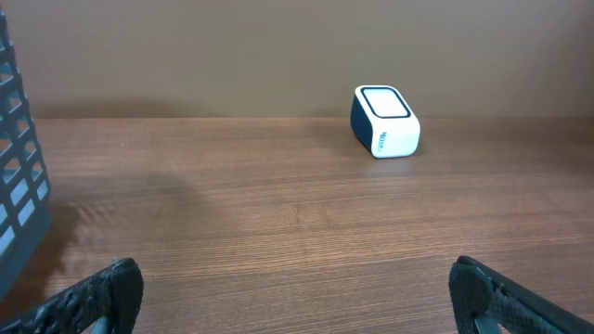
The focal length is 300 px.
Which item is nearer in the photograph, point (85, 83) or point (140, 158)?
point (140, 158)

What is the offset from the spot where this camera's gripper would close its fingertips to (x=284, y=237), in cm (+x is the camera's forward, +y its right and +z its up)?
(23.8, -1.5, -4.3)

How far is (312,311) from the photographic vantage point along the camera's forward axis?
26.1 centimetres

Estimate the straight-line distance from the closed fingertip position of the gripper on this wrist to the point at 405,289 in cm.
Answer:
23.2

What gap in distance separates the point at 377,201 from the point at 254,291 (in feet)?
0.671

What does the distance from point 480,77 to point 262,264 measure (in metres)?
0.632

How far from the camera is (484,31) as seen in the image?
596 millimetres

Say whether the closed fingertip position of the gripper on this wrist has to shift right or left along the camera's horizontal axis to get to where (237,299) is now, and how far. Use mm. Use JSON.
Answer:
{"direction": "left", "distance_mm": 53}

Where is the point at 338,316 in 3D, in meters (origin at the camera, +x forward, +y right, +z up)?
(0.258, 0.034, -0.128)

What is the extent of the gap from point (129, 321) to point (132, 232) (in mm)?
270

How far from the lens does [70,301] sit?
2.60 inches

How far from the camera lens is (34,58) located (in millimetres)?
487

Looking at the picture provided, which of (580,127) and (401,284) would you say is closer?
(401,284)

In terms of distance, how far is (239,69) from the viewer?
55.3 cm

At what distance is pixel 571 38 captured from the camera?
2.092ft

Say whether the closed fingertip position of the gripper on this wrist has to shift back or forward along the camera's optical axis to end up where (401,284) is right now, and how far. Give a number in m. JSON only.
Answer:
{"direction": "forward", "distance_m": 0.196}

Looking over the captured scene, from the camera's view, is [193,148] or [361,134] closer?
[193,148]

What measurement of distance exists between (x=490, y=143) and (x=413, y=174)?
244 mm

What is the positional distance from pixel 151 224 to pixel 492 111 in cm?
75.2

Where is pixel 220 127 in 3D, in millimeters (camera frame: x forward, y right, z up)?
(553, -144, 74)

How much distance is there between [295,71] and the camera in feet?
1.884

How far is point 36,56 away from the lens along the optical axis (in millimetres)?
485

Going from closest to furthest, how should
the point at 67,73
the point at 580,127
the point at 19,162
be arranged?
the point at 19,162, the point at 67,73, the point at 580,127

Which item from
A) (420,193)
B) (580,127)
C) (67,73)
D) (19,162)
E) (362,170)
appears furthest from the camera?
(580,127)

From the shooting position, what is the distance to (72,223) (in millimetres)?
327

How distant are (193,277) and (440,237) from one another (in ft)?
0.903

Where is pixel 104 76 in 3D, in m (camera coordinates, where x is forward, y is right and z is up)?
(0.521, -0.339, 0.160)
